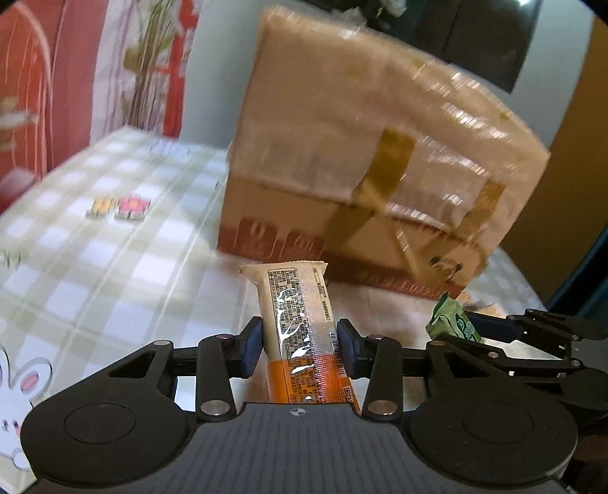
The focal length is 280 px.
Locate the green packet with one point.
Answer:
(452,323)

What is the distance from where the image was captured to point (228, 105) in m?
1.122

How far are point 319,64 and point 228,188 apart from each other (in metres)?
0.125

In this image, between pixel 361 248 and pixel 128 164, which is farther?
pixel 128 164

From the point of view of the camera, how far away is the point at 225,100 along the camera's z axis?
109.1 centimetres

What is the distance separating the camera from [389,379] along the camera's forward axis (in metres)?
0.071

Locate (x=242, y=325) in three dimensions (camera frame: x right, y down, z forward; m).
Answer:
(-0.047, 0.056, 0.227)

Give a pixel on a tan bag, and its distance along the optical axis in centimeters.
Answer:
[372, 160], 20.9 centimeters

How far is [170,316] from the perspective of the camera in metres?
0.211

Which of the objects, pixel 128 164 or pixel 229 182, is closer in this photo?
pixel 229 182

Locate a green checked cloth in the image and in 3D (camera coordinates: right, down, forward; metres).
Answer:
[114, 236], at (-0.193, -0.022, 0.252)

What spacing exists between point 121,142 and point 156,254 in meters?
0.320

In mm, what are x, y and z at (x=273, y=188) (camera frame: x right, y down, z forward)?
(-21, -57, 230)

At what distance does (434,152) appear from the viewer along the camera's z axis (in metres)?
0.201

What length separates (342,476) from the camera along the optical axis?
3.9 cm

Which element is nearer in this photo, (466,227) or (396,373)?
(396,373)

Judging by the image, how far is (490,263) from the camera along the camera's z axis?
0.467m

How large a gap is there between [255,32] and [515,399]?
53.67 inches

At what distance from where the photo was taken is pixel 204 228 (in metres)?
0.305

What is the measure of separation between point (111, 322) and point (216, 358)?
0.523ft
